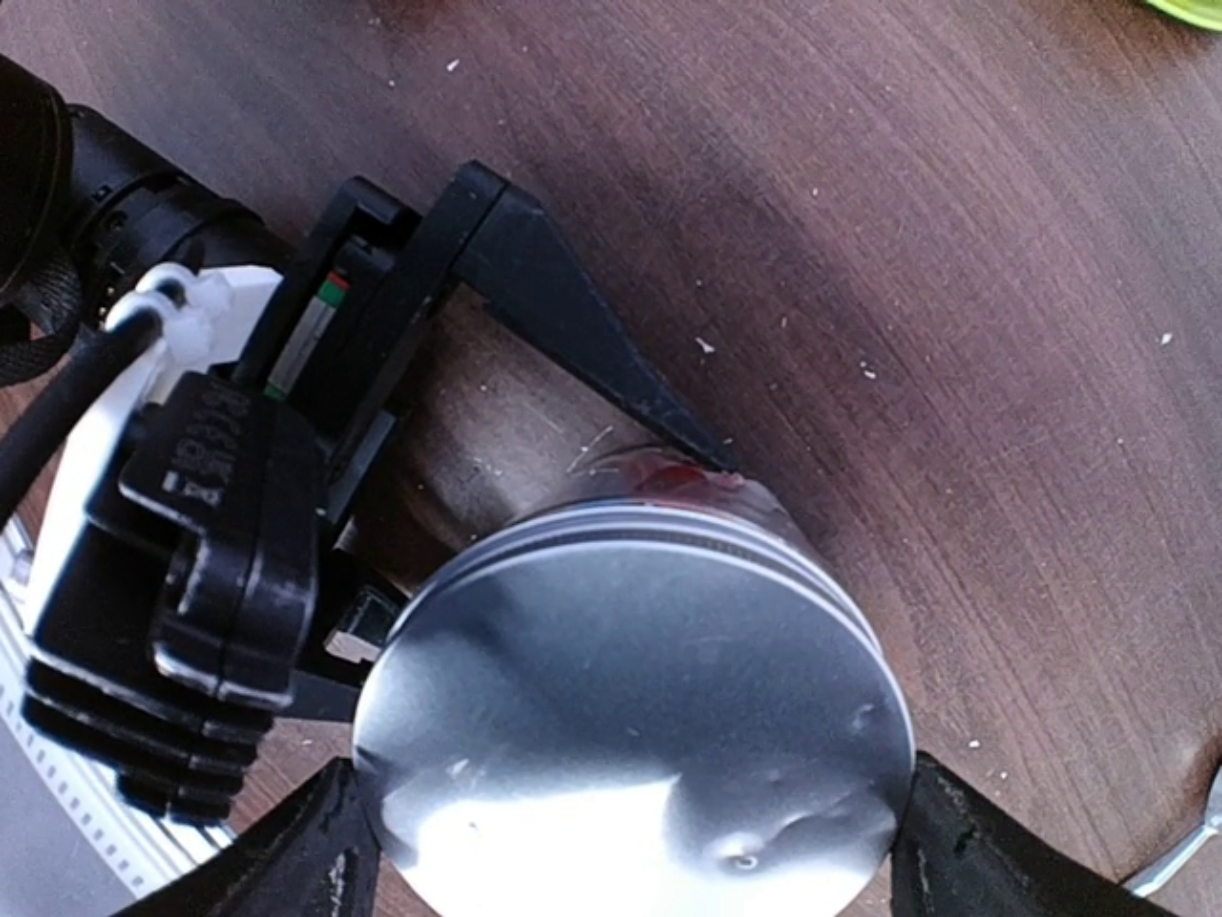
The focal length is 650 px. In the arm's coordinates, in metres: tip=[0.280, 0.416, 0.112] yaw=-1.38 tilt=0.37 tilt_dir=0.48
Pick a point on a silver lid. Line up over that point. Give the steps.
Silver lid: at (631, 711)
Where the gripper would land: (630, 801)
Gap right in the picture ≈ 0.000 m
Gap up in the picture ≈ 0.018 m
Picture right, in the arm's axes = (cos(yaw), sin(yaw)) = (cos(-1.38), sin(-1.38)) = (0.190, -0.982)
Picture up, in the arm's axes = (-sin(yaw), cos(yaw)) = (0.982, 0.190)
Move = gap right × picture right + gap up × picture up = 0.000 × (0.190, -0.982) + 0.018 × (0.982, 0.190) = (0.018, 0.003) m
Goal = tip + move = (0.280, 0.416) + (0.018, 0.003) = (0.298, 0.419) m
Length of the move = √(0.018² + 0.003²) = 0.018 m
Lined up before the move (within 0.02 m)? 0.018 < 0.02, so yes
